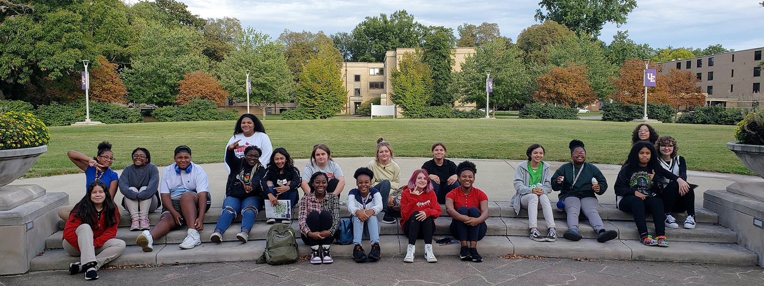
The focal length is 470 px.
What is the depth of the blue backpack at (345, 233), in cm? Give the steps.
Edge pixels: (344, 218), (344, 245)
Physical size ≈ 31.2 cm
Size in the image = 245 − 218 = 27 px
Depth = focal length × physical size / size in the image = 470 × 31.2 / 27 = 543.1 cm
